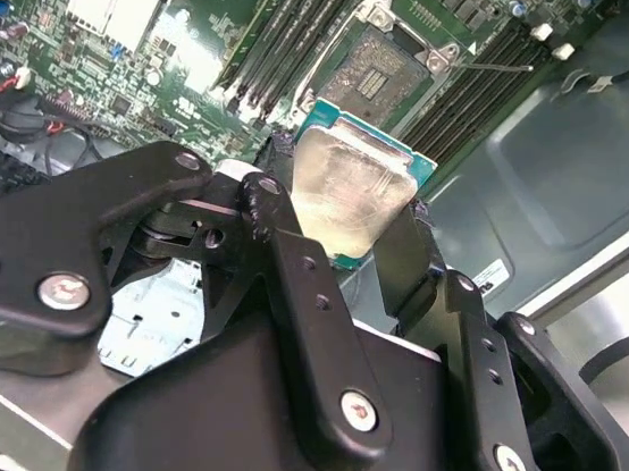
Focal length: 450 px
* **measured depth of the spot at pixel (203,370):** 6 cm
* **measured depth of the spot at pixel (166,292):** 30 cm
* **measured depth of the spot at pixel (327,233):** 16 cm
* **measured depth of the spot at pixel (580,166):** 24 cm
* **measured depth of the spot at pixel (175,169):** 10 cm
